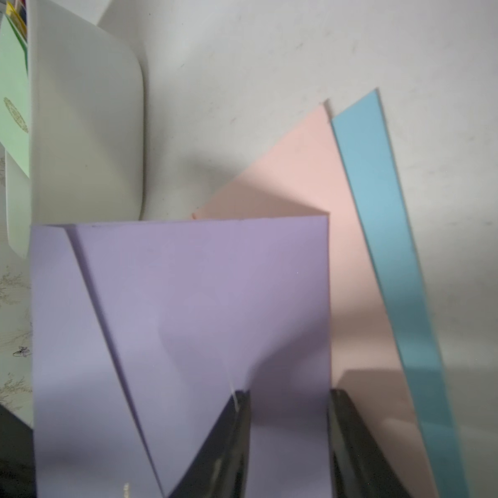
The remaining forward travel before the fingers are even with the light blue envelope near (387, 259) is thirteen millimetres.
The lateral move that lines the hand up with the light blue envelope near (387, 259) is thirty-one millimetres right.
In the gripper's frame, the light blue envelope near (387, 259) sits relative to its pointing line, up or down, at forty-seven millimetres up.
